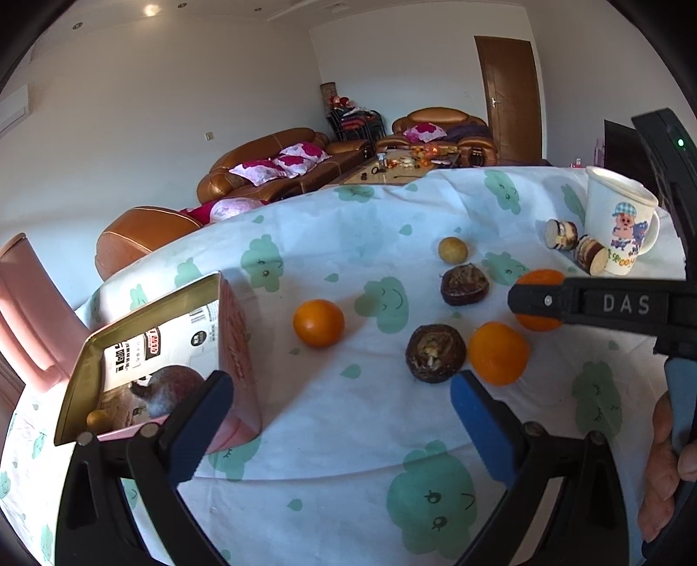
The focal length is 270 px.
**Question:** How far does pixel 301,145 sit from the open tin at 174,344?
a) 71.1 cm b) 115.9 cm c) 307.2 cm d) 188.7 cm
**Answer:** c

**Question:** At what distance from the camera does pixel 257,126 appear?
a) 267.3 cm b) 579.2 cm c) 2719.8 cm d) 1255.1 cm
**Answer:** a

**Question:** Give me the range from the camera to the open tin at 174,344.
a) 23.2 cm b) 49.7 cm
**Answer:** a

